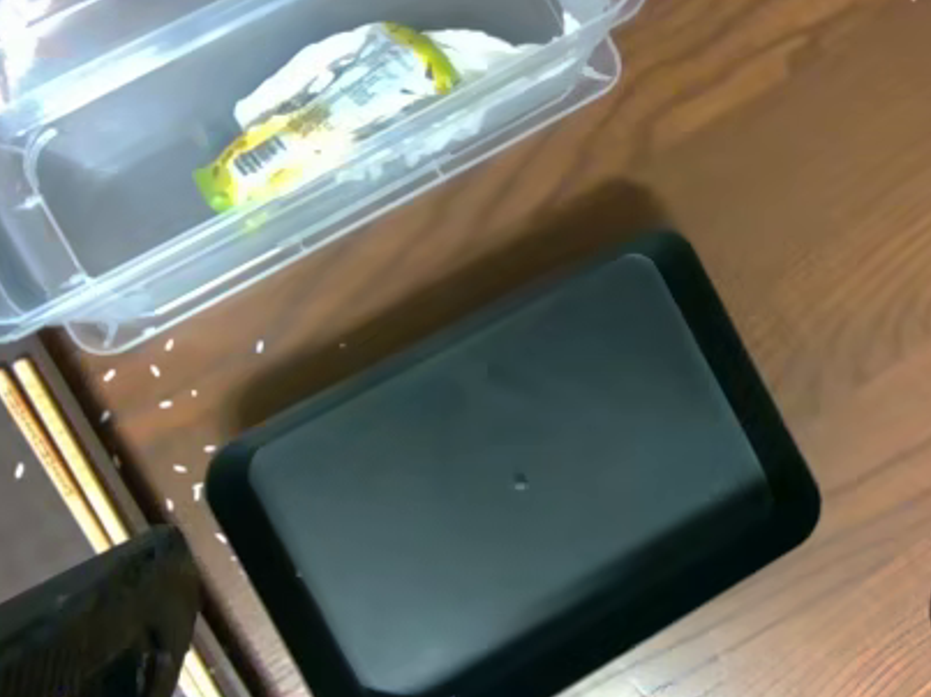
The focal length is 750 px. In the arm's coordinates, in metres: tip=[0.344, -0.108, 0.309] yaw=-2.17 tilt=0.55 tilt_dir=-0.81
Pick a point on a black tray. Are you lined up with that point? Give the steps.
Black tray: pixel (511, 497)
Going straight down, the gripper lands at: (481, 450)
Gap right in the image ≈ 0.017 m
Gap up in the image ≈ -0.026 m
Image right, in the arm's axes = (cos(yaw), sin(yaw)) = (cos(-2.17), sin(-2.17)) = (-0.564, -0.826)
Image up, in the arm's axes = (-sin(yaw), cos(yaw)) = (0.826, -0.564)
Move = gap right * image right + gap up * image up = 0.017 * (-0.564, -0.826) + (-0.026) * (0.826, -0.564) = (-0.031, 0.001) m
Goal = tip + move = (0.344, -0.108) + (-0.031, 0.001) = (0.313, -0.107) m
Length of the move = sqrt((-0.031)^2 + 0.001^2) = 0.031 m
Lined up (within 0.02 m)? 0.031 >= 0.02, so no
